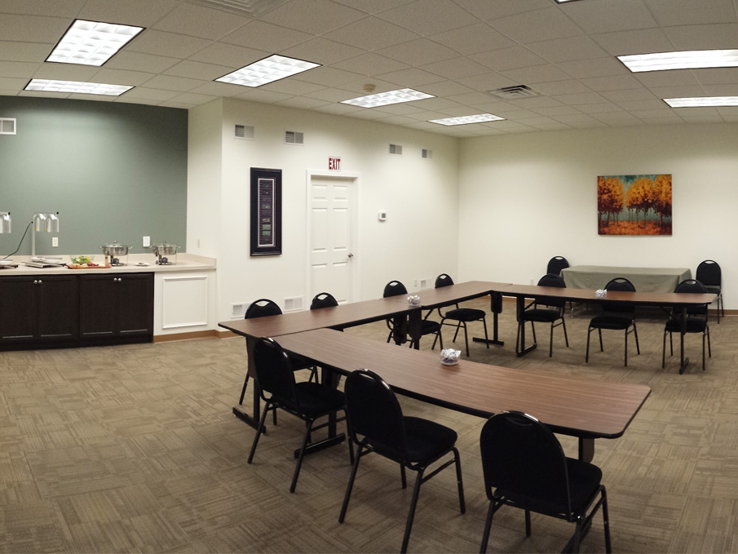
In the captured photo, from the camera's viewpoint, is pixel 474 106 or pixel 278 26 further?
pixel 474 106

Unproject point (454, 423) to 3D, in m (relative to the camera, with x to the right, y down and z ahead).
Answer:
(0.64, 1.10, 4.40)

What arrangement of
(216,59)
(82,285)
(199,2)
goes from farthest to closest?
(82,285) > (216,59) > (199,2)

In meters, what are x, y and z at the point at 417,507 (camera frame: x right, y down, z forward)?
(0.26, 1.23, 3.14)

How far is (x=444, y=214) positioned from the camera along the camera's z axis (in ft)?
35.4

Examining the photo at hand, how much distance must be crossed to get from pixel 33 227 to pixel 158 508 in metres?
5.31

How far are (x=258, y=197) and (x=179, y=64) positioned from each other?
2.26 metres

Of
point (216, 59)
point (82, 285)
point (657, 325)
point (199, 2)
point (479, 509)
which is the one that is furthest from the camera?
point (657, 325)

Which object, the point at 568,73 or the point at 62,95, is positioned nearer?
the point at 568,73

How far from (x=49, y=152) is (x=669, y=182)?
8914 millimetres

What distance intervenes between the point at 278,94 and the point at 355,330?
10.6ft

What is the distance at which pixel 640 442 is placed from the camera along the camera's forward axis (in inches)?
158

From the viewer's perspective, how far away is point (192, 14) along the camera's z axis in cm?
425

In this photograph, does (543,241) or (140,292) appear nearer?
(140,292)

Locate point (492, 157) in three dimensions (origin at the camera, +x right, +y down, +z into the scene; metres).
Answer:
(2.26, -2.21, 10.78)

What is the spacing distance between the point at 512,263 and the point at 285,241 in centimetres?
465

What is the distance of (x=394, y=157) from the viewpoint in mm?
9477

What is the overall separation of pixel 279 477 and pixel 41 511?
125 cm

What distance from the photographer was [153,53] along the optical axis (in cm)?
521

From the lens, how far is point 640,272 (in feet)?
29.2

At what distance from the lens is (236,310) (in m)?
7.55

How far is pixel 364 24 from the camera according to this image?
14.8 ft

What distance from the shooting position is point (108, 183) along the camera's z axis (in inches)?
296
